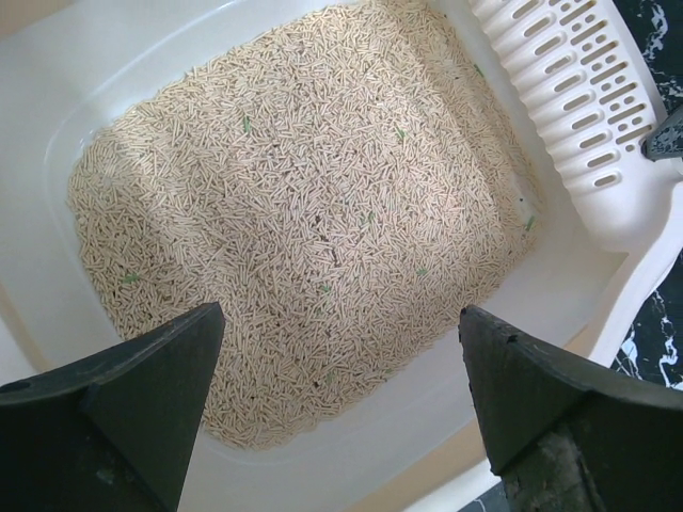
the point at [461, 19] compared to the point at [133, 484], nearer ... the point at [133, 484]
viewer distance to the point at [435, 211] ... 283 mm
real distance the point at [263, 286] to the point at [189, 105] ... 124 mm
